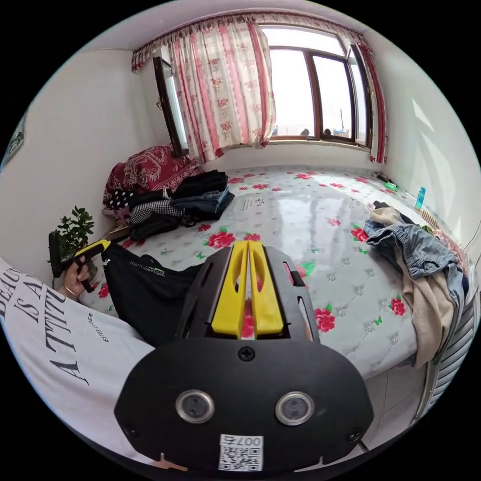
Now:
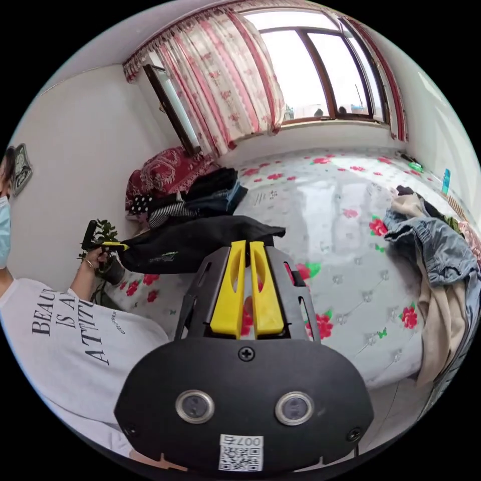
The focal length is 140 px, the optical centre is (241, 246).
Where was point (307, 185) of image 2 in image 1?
[292, 196]
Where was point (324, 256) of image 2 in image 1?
[315, 257]
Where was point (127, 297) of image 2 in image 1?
[99, 300]
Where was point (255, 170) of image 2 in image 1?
[240, 179]
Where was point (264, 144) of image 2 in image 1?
[250, 156]
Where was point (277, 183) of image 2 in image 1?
[263, 192]
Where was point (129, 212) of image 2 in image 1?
[106, 206]
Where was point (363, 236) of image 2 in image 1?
[347, 241]
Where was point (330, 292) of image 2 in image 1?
[326, 288]
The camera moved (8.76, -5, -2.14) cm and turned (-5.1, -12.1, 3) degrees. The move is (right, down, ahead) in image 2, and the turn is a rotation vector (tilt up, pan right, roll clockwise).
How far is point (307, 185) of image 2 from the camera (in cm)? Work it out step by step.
Same point in image 1: (292, 196)
Lens distortion: too large to triangulate
Estimated depth ~ 79.7 cm
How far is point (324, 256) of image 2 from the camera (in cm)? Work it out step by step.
Same point in image 1: (315, 257)
Lens distortion: too large to triangulate
Estimated depth ~ 43.5 cm
